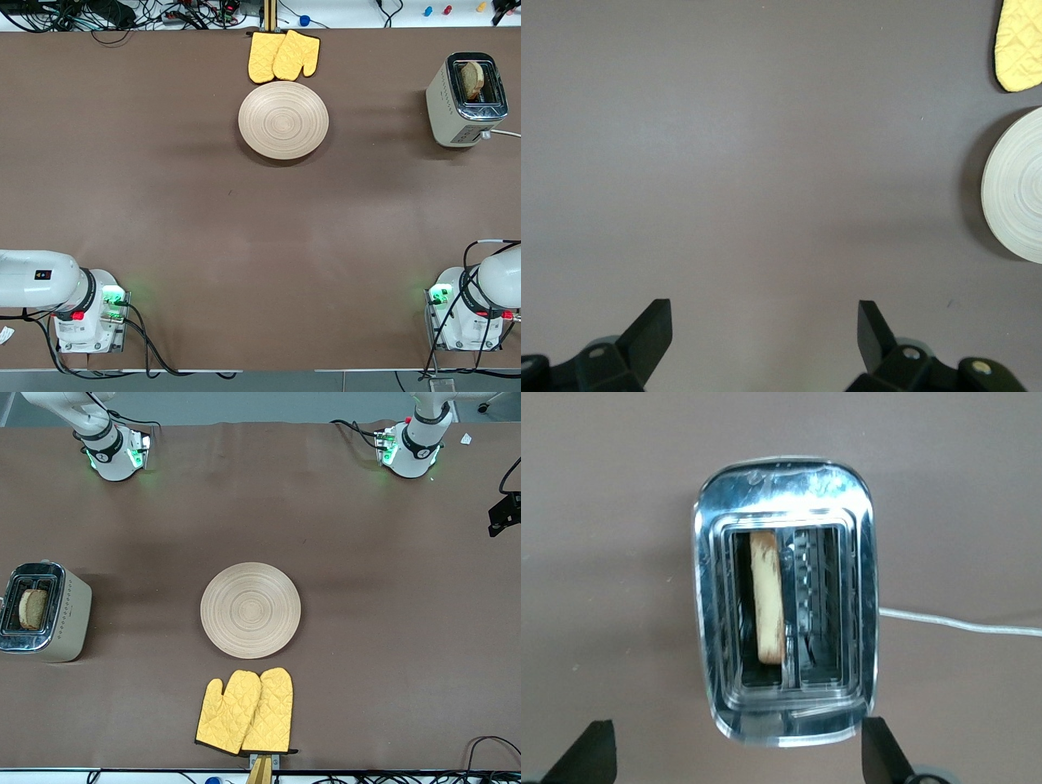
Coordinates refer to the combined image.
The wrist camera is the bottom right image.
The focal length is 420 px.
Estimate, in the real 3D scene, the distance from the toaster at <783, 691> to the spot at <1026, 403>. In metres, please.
0.452m
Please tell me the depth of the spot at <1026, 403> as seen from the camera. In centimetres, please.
50.5cm
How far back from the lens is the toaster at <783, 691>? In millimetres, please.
370mm
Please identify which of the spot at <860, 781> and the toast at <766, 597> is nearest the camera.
The toast at <766, 597>
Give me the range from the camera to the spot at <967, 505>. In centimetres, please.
52.5cm
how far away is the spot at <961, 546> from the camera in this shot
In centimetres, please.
53.4cm
